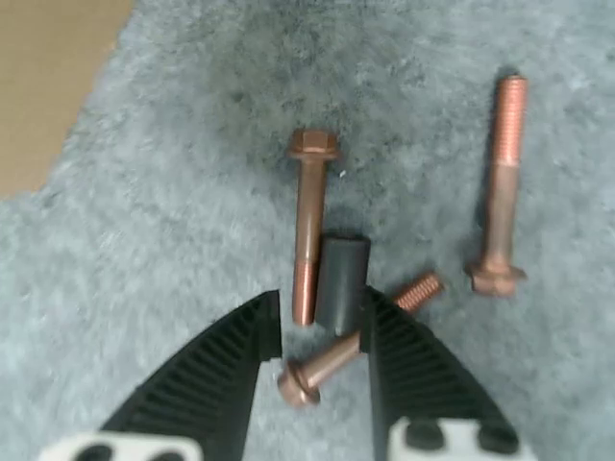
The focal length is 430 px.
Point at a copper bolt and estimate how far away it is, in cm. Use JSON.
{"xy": [312, 146], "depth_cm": 14.7}
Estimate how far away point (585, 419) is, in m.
0.175
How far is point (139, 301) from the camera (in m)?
0.180
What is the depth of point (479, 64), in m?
0.152
